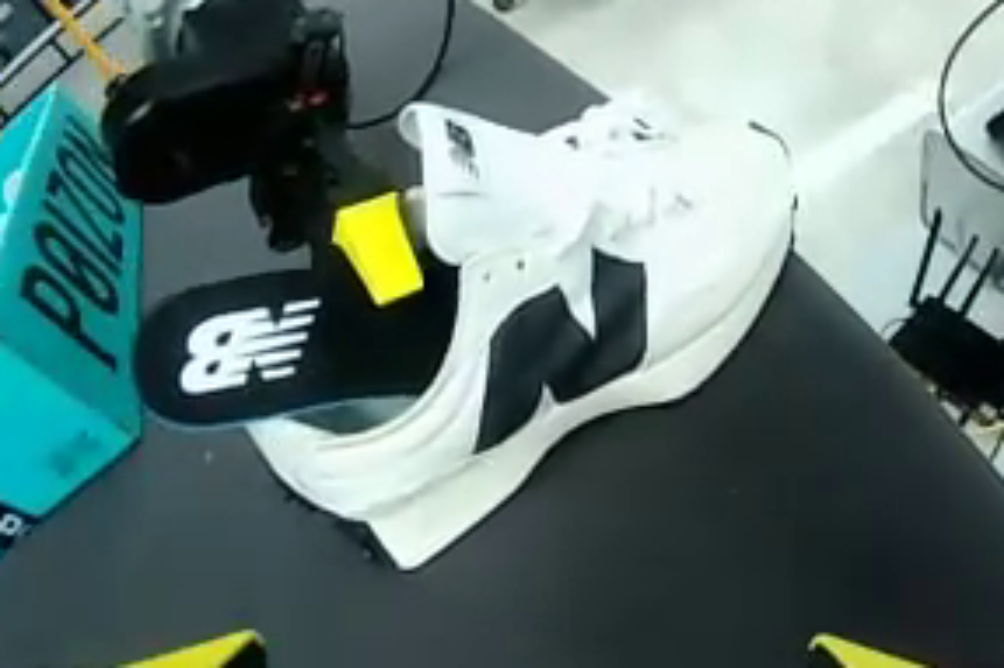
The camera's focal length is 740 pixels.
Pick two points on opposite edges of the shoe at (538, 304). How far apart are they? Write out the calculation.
Real size ≈ 23.8 cm
Endpoints: (414, 563), (633, 110)
Size in pixels = sqrt((633 - 414)^2 + (563 - 110)^2) = 503 px
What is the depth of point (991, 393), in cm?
88.1
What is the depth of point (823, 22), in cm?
161.9
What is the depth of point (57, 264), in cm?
47.4
